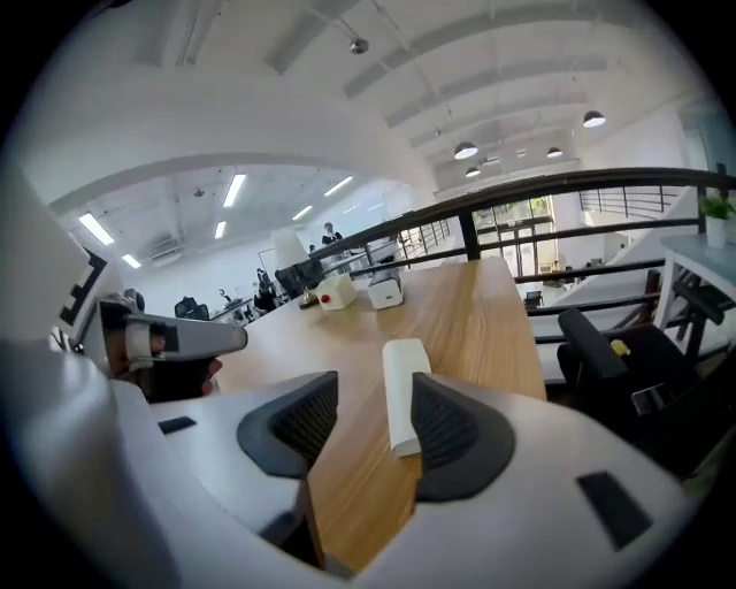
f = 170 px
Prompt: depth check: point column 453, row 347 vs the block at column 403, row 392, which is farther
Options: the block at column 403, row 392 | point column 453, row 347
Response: point column 453, row 347

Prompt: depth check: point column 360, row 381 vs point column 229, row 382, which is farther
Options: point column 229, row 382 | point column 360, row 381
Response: point column 229, row 382

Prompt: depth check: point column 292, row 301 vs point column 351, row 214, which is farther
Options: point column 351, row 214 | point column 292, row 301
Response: point column 351, row 214

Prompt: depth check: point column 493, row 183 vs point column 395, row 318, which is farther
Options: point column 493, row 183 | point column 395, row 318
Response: point column 493, row 183

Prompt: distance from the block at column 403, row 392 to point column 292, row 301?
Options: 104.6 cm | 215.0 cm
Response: 104.6 cm

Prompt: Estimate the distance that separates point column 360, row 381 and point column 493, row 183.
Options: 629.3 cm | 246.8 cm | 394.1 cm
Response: 629.3 cm

